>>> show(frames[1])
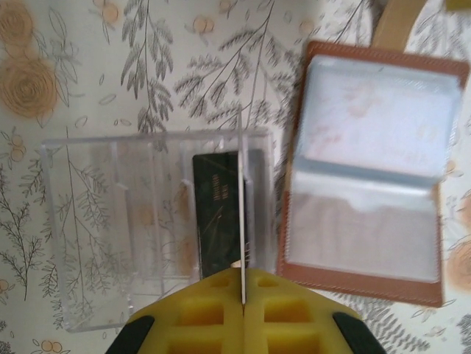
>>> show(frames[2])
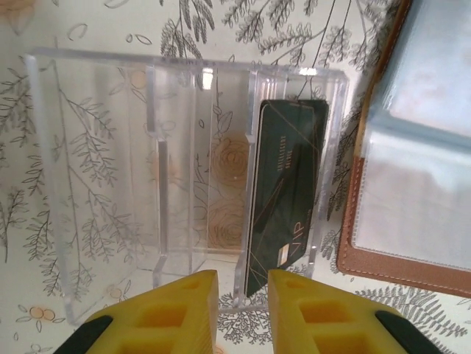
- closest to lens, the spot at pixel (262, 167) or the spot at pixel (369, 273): The spot at pixel (262, 167).
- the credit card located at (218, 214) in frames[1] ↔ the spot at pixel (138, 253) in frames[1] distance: 8.4 centimetres.
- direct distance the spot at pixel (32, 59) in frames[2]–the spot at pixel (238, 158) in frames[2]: 11.4 centimetres.
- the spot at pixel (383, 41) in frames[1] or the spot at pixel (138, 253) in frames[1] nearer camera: The spot at pixel (383, 41) in frames[1].
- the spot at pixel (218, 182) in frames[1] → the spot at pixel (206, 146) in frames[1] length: 4.3 centimetres.
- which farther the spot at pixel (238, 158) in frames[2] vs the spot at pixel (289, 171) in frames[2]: The spot at pixel (238, 158) in frames[2].
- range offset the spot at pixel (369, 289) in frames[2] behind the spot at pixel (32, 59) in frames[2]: 4.6 centimetres.
